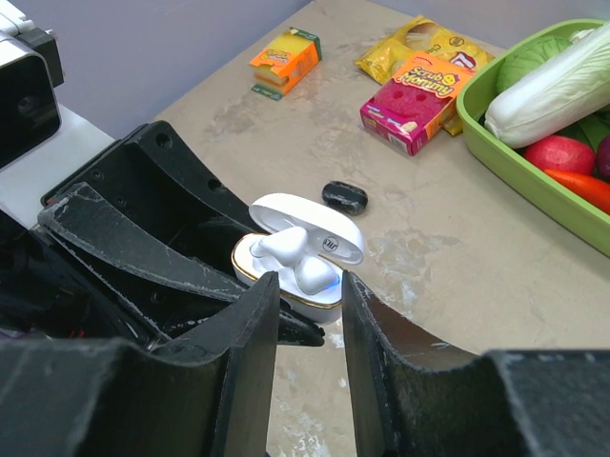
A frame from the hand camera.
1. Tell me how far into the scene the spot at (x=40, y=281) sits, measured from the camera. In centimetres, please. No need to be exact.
25
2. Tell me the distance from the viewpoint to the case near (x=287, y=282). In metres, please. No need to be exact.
0.15
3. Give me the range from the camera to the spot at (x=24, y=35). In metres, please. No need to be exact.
0.15
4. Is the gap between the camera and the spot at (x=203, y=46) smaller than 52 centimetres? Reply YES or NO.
NO
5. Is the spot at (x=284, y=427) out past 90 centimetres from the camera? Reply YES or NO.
NO
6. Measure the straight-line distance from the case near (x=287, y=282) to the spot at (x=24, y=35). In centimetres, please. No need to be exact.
14
